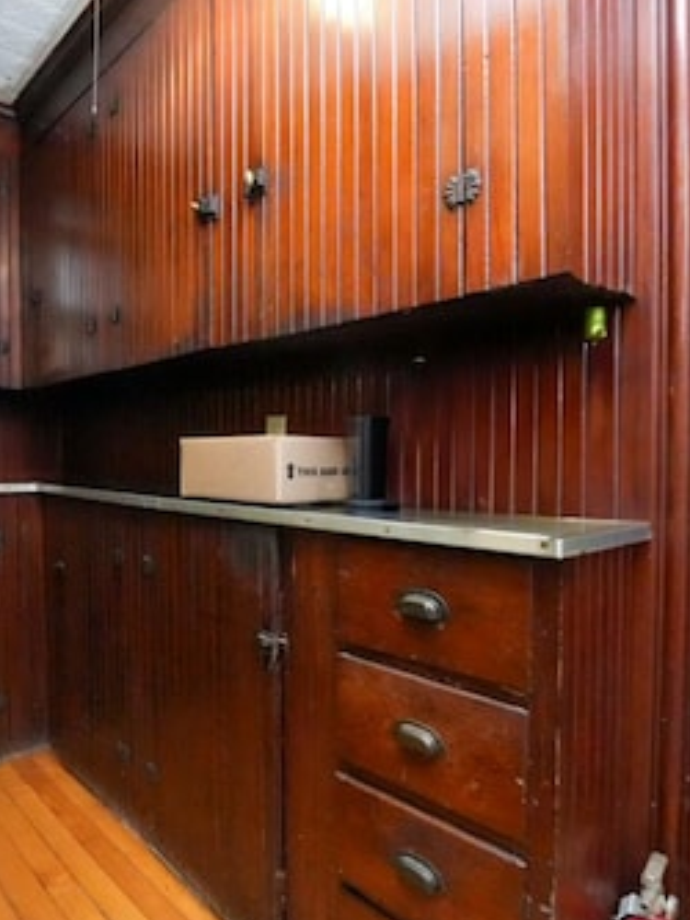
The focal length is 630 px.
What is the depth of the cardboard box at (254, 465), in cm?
146.8
